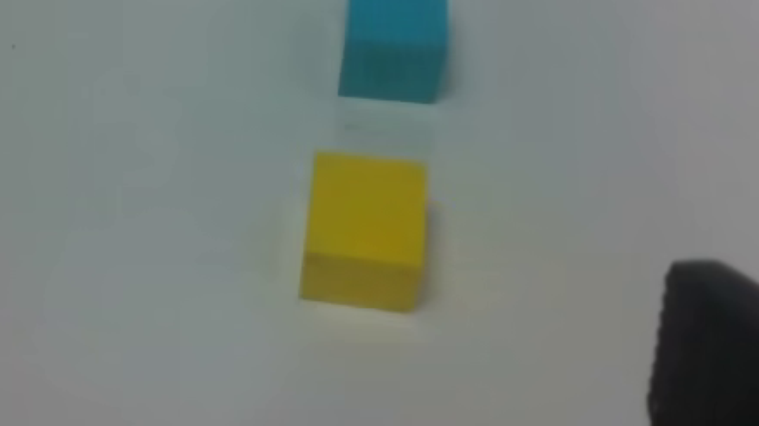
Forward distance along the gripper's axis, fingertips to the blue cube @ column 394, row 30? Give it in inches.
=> about 10.9 inches
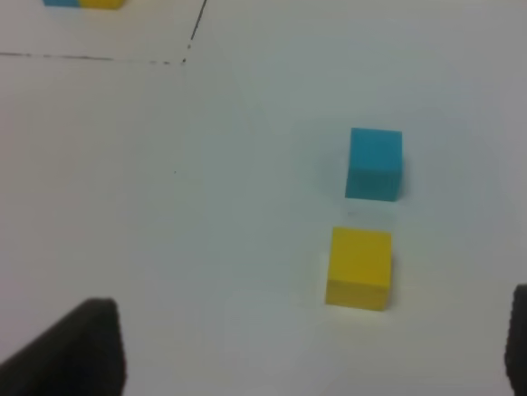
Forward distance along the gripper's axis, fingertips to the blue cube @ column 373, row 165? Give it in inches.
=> about 10.8 inches
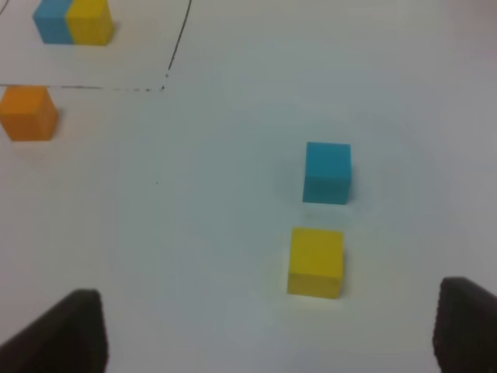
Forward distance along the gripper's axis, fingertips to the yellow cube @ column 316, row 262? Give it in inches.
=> about 8.0 inches
